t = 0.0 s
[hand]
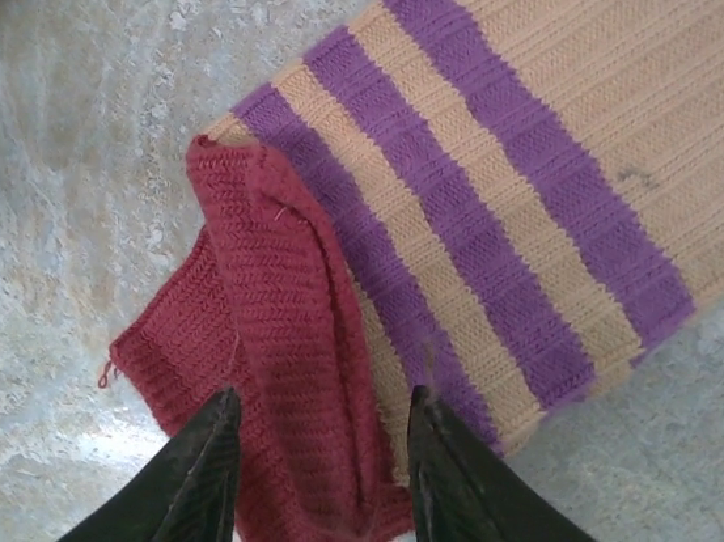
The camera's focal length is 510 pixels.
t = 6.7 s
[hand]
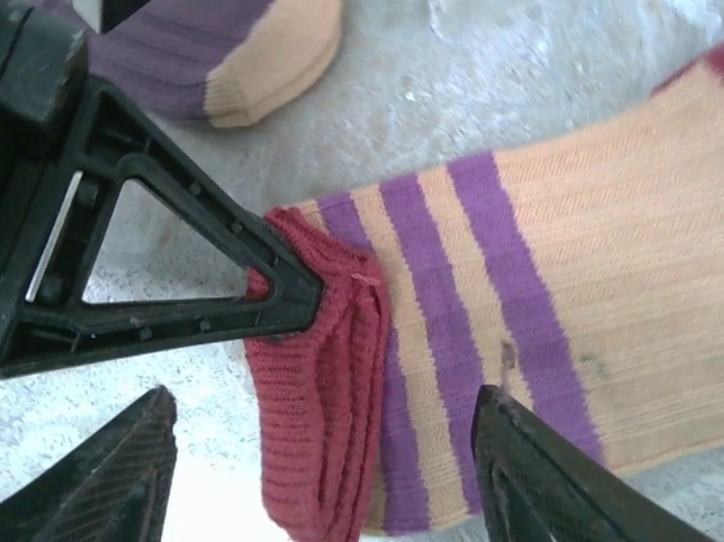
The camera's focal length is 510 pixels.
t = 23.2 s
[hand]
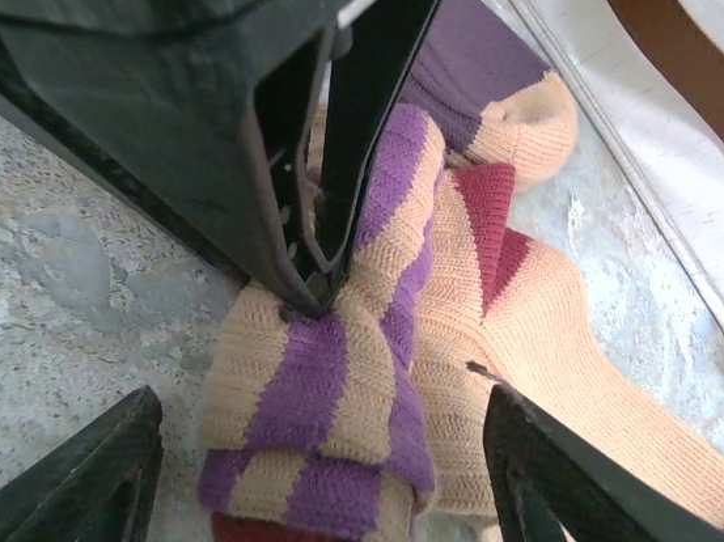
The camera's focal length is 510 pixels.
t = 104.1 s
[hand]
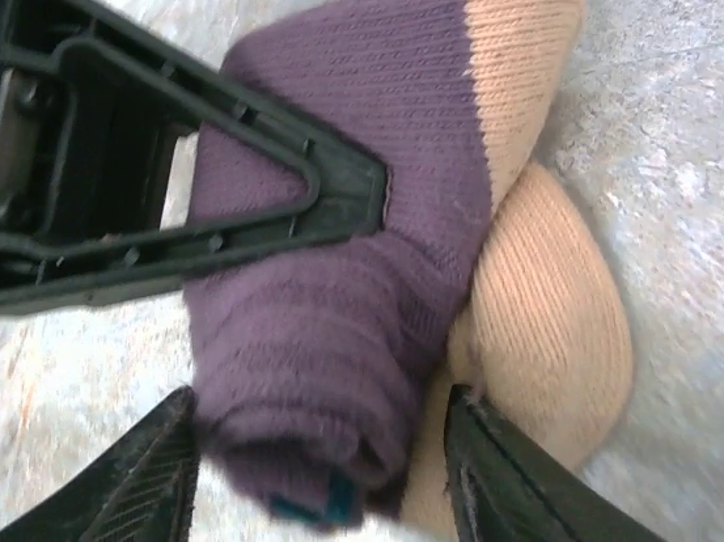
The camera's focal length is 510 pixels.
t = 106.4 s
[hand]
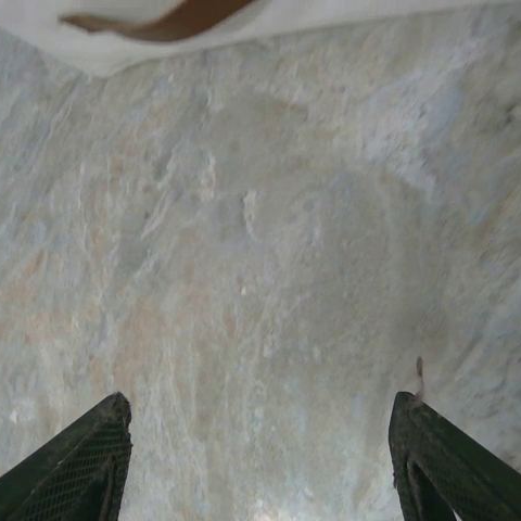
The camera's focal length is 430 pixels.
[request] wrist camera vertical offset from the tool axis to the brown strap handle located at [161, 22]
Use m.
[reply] up 0.087 m
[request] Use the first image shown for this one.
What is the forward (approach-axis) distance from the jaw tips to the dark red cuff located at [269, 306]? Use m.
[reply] about 0.016 m
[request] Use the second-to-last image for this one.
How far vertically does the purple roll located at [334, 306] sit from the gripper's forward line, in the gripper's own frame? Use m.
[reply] up 0.024 m
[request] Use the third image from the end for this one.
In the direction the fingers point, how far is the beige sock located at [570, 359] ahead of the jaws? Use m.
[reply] about 0.050 m
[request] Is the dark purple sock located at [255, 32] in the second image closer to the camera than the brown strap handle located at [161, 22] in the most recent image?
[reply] yes
